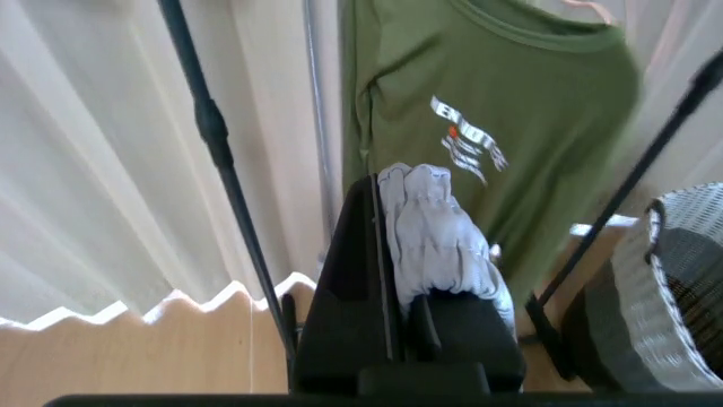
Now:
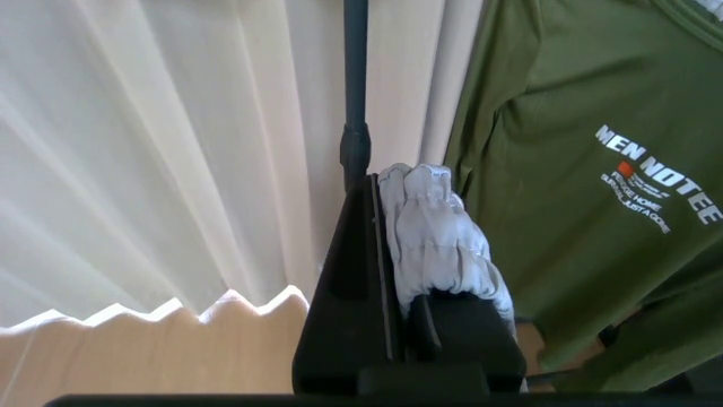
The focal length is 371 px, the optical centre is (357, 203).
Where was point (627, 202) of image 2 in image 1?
[457, 161]
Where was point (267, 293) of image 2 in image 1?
[209, 290]
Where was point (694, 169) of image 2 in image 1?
[488, 126]
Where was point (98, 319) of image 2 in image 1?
[43, 323]
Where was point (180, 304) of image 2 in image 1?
[125, 306]
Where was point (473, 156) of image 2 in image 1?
[364, 139]
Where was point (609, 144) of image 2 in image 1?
[438, 111]
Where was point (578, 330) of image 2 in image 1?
hidden
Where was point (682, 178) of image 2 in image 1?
[483, 133]
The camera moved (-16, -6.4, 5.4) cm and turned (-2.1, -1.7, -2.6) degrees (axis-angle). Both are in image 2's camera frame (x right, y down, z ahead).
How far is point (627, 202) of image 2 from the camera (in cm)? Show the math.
In image 1: (457, 161)
Lens distortion: small
Without the rotation = (457, 161) rotated by (2.1, 1.7, 2.6) degrees = (472, 152)
Shift in x = 472 - 627 = -155 px
Pixels from centre = 472 - 357 = 115 px
Depth = (focal length * move right - pixels from centre * move ahead) / shift = (371 * (-16) - 115 * 5.4) / (-155) = (-5936 - 621) / (-155) = -6557 / (-155) = 42.3 cm
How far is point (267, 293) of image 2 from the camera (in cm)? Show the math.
In image 1: (209, 290)
Lens distortion: small
Without the rotation = (209, 290) rotated by (2.1, 1.7, 2.6) degrees = (219, 268)
Shift in x = 219 - 267 = -48 px
Pixels from centre = 219 - 357 = -138 px
Depth = (focal length * move right - pixels from centre * move ahead) / shift = (371 * (-16) - (-138) * 5.4) / (-48) = (-5936 - (-745.2)) / (-48) = -5190.8 / (-48) = 108.1 cm
